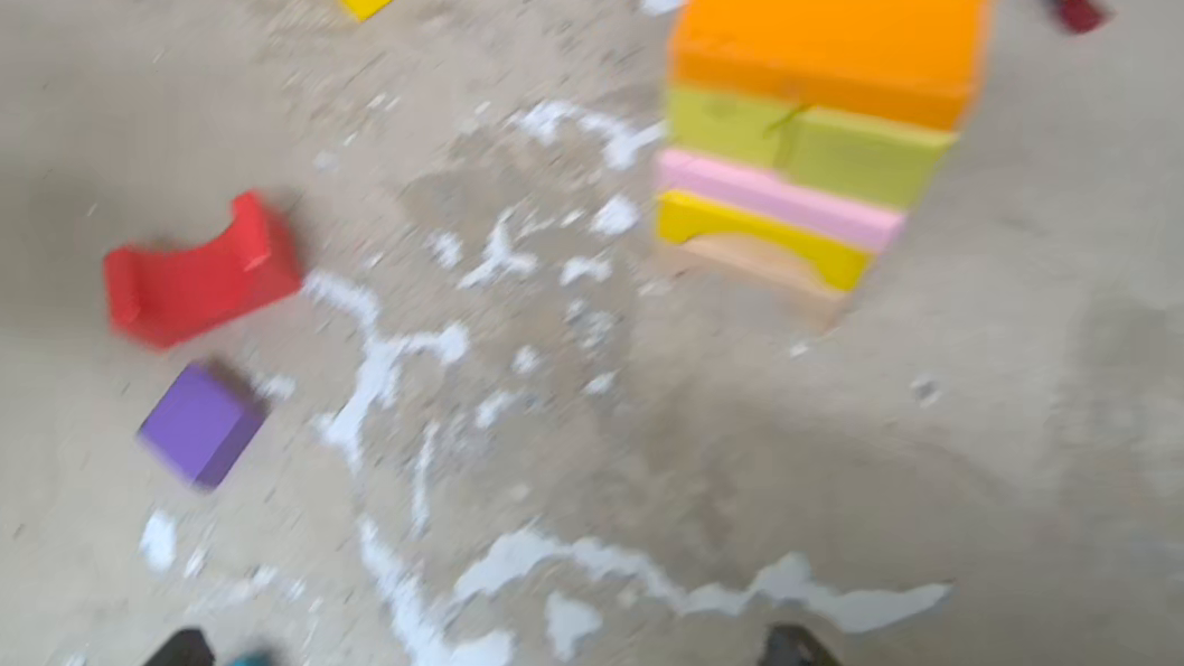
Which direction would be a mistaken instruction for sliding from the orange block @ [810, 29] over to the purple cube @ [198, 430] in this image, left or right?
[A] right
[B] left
[A]
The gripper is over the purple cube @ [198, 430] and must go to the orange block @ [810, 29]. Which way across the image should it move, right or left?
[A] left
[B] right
[B]
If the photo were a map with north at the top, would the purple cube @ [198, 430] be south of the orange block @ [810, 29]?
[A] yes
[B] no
[A]
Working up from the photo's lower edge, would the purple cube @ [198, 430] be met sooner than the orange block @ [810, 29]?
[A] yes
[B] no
[A]
